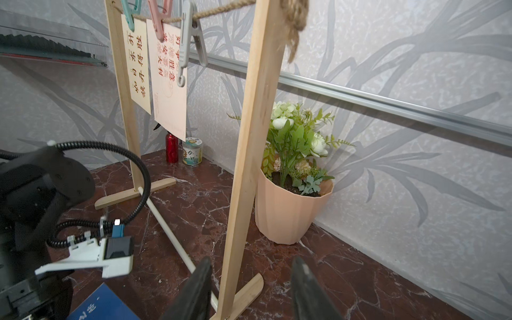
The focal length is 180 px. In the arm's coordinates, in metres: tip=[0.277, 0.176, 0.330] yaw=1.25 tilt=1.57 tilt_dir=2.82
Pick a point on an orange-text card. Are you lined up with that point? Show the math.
Orange-text card: at (168, 91)
Where the gripper would land if it went straight down: below the image
Gap right in the image ≈ -0.131 m
Gap up in the image ≈ 0.219 m
Image right, in the arm's axes = (cos(yaw), sin(yaw)) = (cos(1.25), sin(1.25)) = (0.315, 0.949)
Image up, in the arm's axes = (-sin(yaw), cos(yaw)) = (-0.949, 0.315)
Move = gap right × image right + gap up × image up = -0.131 × (0.315, 0.949) + 0.219 × (-0.949, 0.315) = (-0.249, -0.055) m
New position = tip + move = (0.277, 0.176) + (-0.249, -0.055) = (0.028, 0.121) m
Length of the move = √((-0.249)² + (-0.055)²) = 0.255 m
Lined up (within 0.02 m)? 0.255 ≥ 0.02, so no
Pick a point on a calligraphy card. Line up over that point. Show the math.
Calligraphy card: at (140, 63)
Where the gripper would land if it went straight down: below the image
Gap right in the image ≈ -0.208 m
Gap up in the image ≈ 0.290 m
Image right, in the arm's axes = (cos(yaw), sin(yaw)) = (cos(1.25), sin(1.25)) = (0.315, 0.949)
Image up, in the arm's axes = (-sin(yaw), cos(yaw)) = (-0.949, 0.315)
Move = gap right × image right + gap up × image up = -0.208 × (0.315, 0.949) + 0.290 × (-0.949, 0.315) = (-0.341, -0.106) m
New position = tip + move = (0.277, 0.176) + (-0.341, -0.106) = (-0.064, 0.070) m
Length of the move = √((-0.341)² + (-0.106)²) = 0.357 m
Lined up already (within 0.02 m)? 0.357 ≥ 0.02, so no
